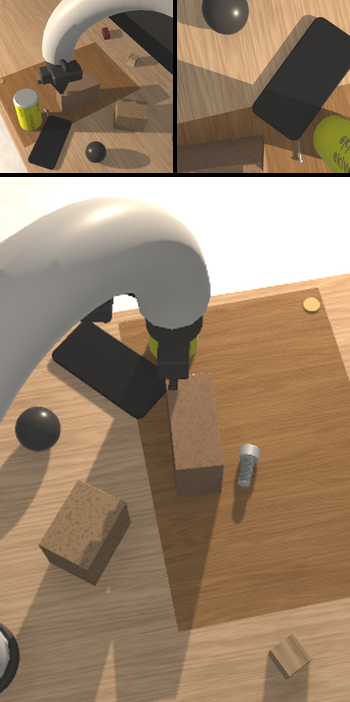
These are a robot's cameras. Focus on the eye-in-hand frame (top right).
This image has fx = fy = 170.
[request] Between the phone @ (307, 78) and the spot at pixel (296, 34), what's the distance?
[reply] 6.4 centimeters
[request] How far back from the lens is the ball @ (225, 15)?
[reply] 18.7 centimeters
[request] Which one is closer up, the phone @ (307, 78) or the spot at pixel (193, 169)?
[reply] The spot at pixel (193, 169)
[request] Find the distance between the ball @ (225, 15) and the bolt @ (300, 159).
[reply] 20.2 centimeters
